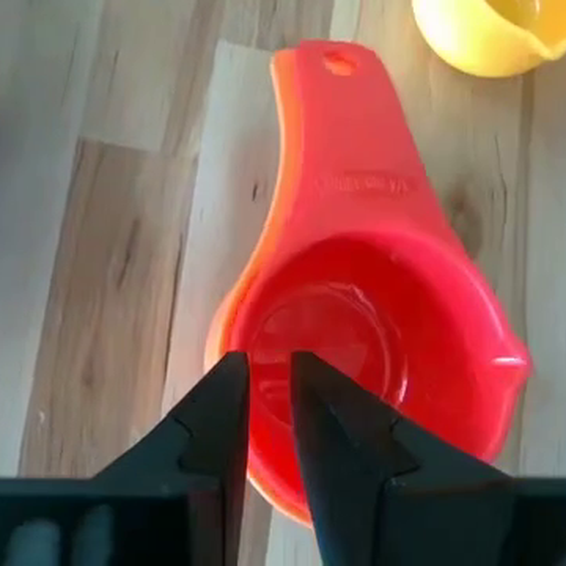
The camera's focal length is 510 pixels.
**Question:** After flipping this image so top swaps with bottom, is the yellow cup at (496, 36) on the left or right?
**Answer:** right

**Question:** Name the side of the red cup at (362, 290) where the yellow cup at (496, 36) is, right or left.
**Answer:** right

**Question:** If y counts upward from the bottom of the image, does min(y of the yellow cup at (496, 36), y of the red cup at (362, 290)) equal the y of the yellow cup at (496, 36)?
**Answer:** no

